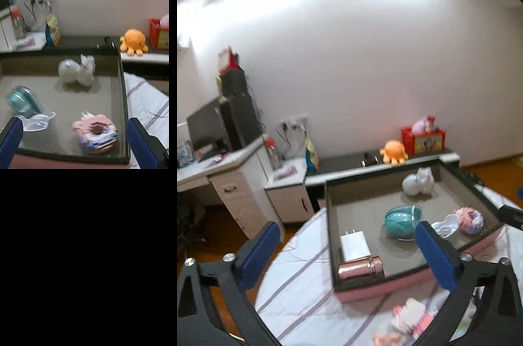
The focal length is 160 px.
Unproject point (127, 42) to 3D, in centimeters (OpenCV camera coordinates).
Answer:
(27.7, -26.6, 100.2)

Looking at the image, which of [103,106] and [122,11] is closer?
[103,106]

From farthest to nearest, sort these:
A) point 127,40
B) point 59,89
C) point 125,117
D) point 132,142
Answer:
point 127,40 → point 59,89 → point 125,117 → point 132,142

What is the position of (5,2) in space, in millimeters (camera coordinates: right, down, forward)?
(-632, -662, 1105)

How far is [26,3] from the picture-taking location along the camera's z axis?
3.937 feet

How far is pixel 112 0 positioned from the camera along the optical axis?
3.617 feet

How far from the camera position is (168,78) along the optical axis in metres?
0.97

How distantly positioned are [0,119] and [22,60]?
0.492 feet

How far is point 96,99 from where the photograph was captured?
28.7cm

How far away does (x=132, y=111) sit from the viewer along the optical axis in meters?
0.26

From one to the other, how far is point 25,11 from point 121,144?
4.498 feet

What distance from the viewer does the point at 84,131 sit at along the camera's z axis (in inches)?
7.87

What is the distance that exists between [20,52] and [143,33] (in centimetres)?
111.9

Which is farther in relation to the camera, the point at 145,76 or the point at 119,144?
the point at 145,76

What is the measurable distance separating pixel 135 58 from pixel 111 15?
17.11 inches

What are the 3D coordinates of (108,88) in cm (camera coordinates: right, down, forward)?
(4.5, 0.7, 30.6)

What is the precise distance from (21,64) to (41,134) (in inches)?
8.57

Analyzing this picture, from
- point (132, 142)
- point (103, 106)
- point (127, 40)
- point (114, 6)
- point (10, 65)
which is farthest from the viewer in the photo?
point (114, 6)

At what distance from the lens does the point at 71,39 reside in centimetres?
127.2

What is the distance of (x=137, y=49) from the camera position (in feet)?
3.29

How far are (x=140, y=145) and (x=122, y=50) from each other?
99.9 centimetres

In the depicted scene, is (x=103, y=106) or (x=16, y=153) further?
(x=103, y=106)

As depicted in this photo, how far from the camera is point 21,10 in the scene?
1244 mm
